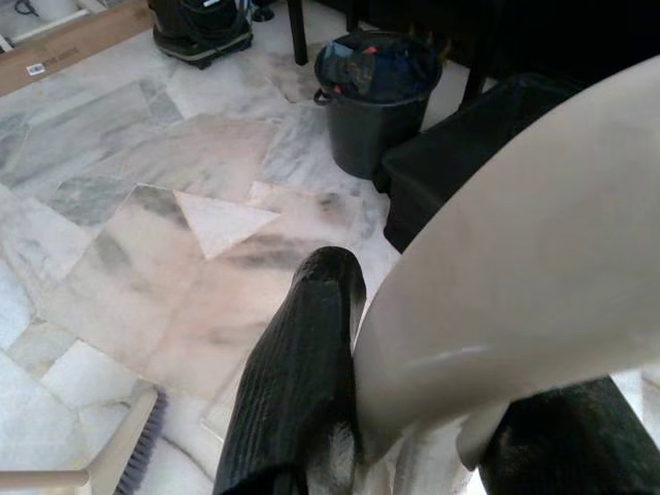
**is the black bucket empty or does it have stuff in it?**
It has stuff in it, filled up near the rim.

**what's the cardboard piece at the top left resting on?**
the marble tile floor

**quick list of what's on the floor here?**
black bucket, brush with purple bristles, cardboard, black covered item, black machine at the back

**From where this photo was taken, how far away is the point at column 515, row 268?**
61 mm.

